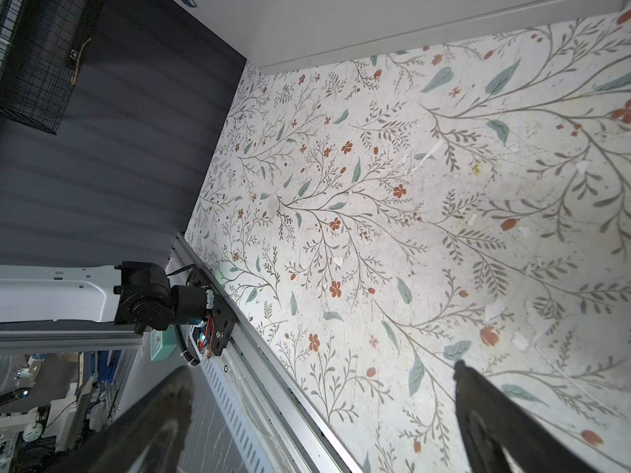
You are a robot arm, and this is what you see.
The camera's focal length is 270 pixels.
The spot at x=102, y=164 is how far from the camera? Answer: Approximately 60.0 cm.
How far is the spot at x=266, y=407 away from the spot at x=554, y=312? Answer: Best guess: 32.1 cm.
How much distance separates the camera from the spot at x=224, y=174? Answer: It's 59.9 cm away.
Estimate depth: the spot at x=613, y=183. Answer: I'd estimate 16.0 cm.
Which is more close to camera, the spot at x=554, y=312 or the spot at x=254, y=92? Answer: The spot at x=554, y=312.
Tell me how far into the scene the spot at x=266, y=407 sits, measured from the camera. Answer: Somewhere near 34.4 cm.
